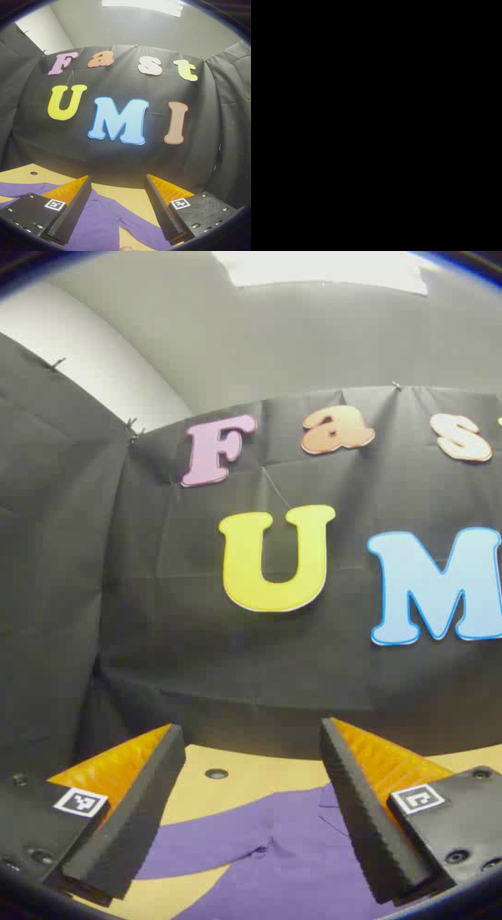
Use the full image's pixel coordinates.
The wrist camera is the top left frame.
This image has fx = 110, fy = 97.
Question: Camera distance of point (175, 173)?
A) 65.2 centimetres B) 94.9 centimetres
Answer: A

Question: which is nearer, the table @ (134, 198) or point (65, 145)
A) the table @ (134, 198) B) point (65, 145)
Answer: A

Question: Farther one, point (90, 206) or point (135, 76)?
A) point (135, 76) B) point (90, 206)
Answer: A

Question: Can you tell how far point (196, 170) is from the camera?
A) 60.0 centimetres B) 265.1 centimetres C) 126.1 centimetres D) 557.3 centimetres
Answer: A

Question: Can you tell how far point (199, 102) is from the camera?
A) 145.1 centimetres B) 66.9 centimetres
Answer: B

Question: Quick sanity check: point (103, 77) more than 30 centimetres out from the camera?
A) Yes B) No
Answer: A

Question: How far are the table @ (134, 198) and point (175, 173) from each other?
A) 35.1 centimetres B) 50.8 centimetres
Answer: A

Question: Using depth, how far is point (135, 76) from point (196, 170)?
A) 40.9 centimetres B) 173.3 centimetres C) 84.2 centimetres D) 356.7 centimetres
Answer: C

